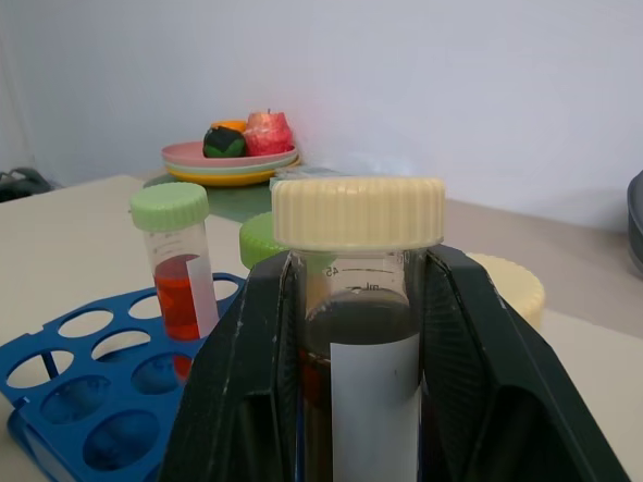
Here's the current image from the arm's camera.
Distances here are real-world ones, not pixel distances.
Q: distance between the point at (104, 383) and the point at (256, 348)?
0.157 meters
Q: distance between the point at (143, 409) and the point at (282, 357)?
0.129 meters
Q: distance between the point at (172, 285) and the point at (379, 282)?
0.150 meters
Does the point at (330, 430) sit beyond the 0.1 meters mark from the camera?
no
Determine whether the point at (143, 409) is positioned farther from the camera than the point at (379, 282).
yes
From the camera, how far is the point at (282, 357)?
0.066 meters
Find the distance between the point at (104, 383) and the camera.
0.185 meters
